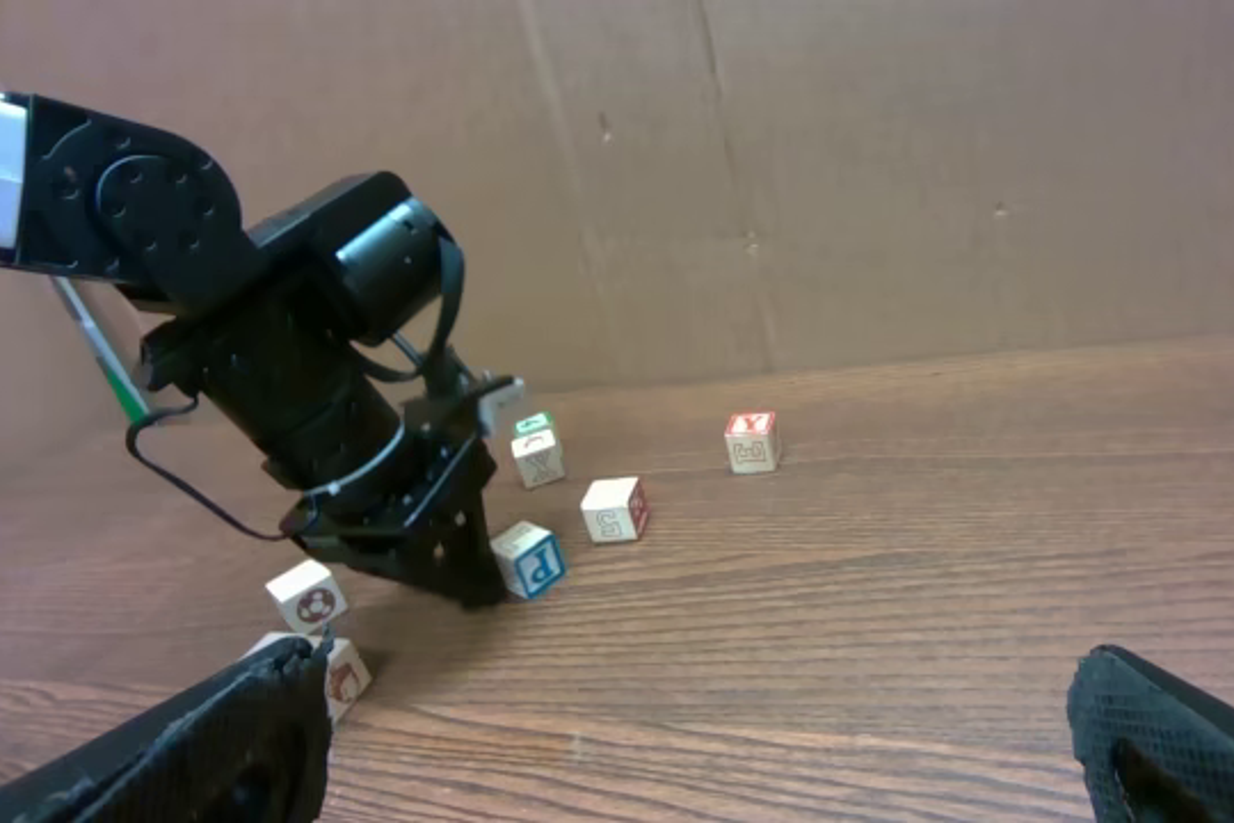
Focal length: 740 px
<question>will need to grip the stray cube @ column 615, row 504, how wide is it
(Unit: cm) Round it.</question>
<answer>About 4 cm, judging by the image.</answer>
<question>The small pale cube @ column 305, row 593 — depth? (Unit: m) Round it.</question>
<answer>Maybe 0.43 m.</answer>
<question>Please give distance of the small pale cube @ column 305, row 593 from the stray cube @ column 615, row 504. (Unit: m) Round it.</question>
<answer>Approximately 0.19 m.</answer>
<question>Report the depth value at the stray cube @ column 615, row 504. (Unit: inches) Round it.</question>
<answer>About 18 in.</answer>
